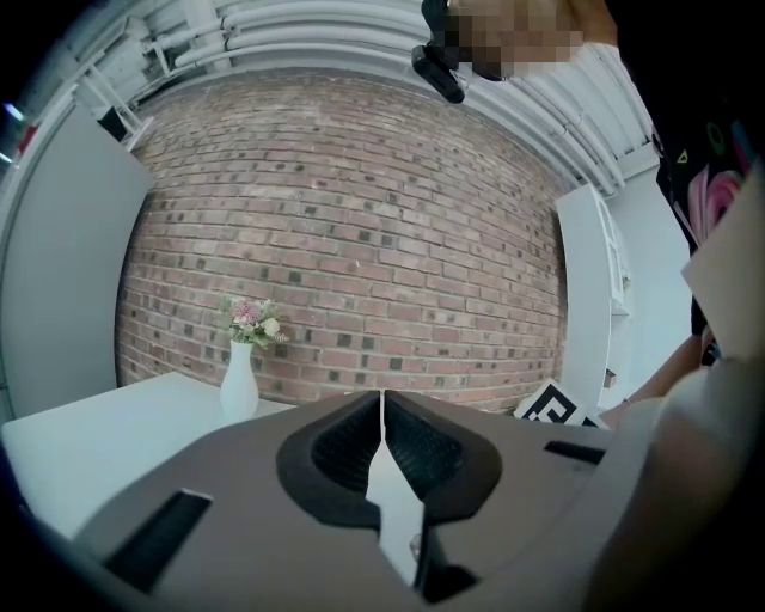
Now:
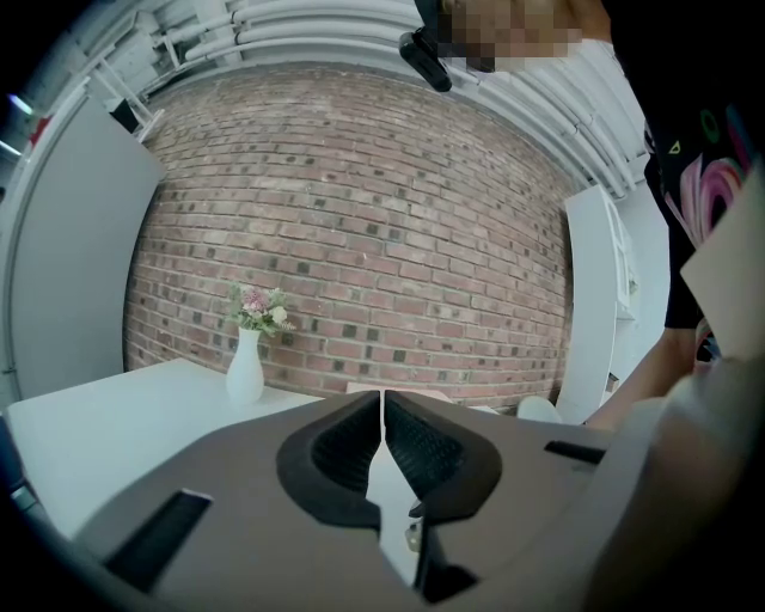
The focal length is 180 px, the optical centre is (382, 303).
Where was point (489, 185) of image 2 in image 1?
[480, 188]
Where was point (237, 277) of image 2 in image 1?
[227, 288]
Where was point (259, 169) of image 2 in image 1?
[249, 177]
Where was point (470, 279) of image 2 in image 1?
[464, 283]
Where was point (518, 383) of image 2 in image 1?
[515, 384]
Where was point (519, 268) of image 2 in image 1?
[512, 270]
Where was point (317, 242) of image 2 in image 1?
[308, 250]
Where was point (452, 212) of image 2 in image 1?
[444, 216]
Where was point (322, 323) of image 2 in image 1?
[315, 333]
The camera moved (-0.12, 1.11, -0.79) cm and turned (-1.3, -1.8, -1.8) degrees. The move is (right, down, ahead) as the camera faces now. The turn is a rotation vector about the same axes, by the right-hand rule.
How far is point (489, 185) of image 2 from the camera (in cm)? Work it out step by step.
Same point in image 1: (480, 188)
Lens distortion: too large to triangulate
Depth by eye ≈ 73.3 cm
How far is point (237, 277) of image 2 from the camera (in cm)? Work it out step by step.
Same point in image 1: (227, 288)
Lens distortion: too large to triangulate
Depth by eye ≈ 52.8 cm
